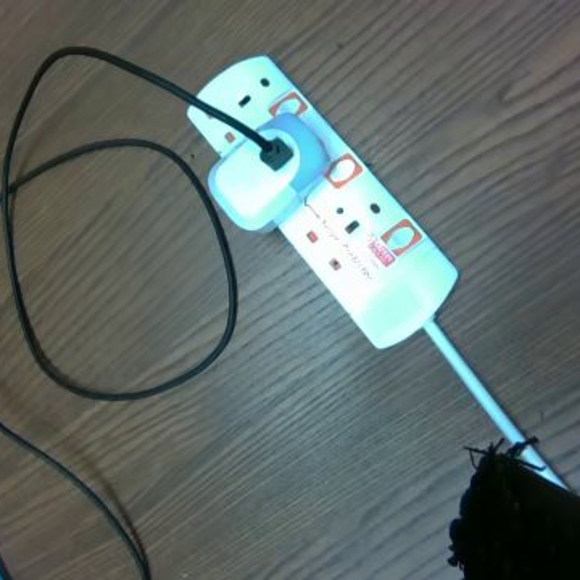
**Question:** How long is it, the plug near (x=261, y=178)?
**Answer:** approximately 2.6 inches

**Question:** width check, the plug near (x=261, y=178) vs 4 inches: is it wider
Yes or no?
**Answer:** no

